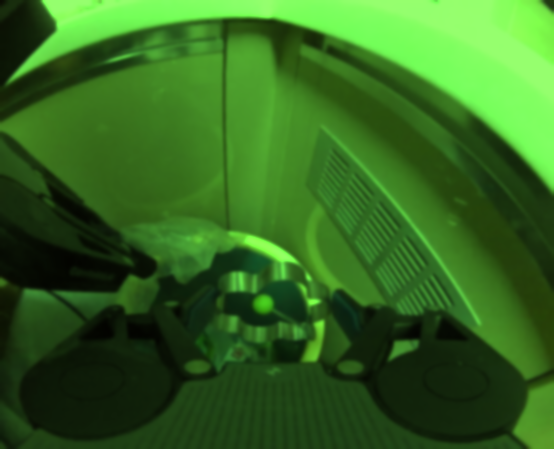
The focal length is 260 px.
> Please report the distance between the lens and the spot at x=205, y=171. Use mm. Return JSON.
{"result_mm": 370}
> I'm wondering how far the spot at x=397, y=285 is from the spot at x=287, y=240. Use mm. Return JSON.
{"result_mm": 239}
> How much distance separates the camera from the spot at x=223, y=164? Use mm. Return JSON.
{"result_mm": 376}
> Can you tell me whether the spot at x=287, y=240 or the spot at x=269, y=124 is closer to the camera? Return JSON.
{"result": "spot at x=269, y=124"}
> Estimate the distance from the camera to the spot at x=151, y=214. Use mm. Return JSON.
{"result_mm": 381}
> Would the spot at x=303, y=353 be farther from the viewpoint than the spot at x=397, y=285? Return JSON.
{"result": true}
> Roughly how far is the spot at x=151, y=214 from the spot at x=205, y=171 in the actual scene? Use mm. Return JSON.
{"result_mm": 113}
